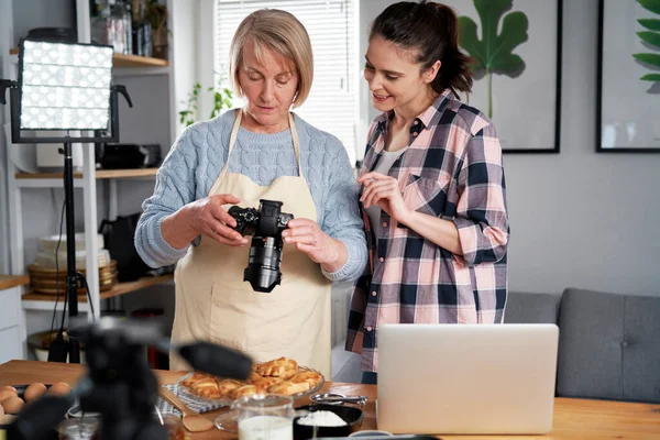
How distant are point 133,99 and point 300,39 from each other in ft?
6.85

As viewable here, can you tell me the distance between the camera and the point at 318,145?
69.0 inches

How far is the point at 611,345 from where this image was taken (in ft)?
8.94

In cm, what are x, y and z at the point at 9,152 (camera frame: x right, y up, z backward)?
(-124, 26, -282)

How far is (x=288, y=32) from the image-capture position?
5.36ft

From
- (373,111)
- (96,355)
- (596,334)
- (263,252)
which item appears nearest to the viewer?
(96,355)

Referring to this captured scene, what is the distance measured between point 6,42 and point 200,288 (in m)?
1.61

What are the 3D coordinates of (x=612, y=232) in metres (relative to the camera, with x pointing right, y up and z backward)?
(1.14, -0.05, -2.96)

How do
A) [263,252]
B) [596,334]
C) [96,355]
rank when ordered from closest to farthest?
1. [96,355]
2. [263,252]
3. [596,334]

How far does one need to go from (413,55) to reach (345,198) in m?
0.38

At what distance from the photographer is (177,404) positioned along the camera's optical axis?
4.64ft

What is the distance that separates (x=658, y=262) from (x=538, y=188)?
0.55 metres

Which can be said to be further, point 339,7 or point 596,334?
point 339,7

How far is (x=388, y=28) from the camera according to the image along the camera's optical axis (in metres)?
1.73

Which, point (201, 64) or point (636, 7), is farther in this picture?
point (201, 64)

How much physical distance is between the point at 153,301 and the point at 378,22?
7.35 ft

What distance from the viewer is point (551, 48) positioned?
2971 mm

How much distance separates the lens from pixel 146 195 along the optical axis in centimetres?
353

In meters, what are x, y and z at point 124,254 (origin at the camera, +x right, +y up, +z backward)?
(-0.89, -0.15, -3.17)

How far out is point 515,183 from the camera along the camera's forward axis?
10.1 feet

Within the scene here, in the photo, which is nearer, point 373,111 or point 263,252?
point 263,252

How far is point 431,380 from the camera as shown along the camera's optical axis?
1.23 meters

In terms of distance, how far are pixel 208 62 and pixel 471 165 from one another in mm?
2253
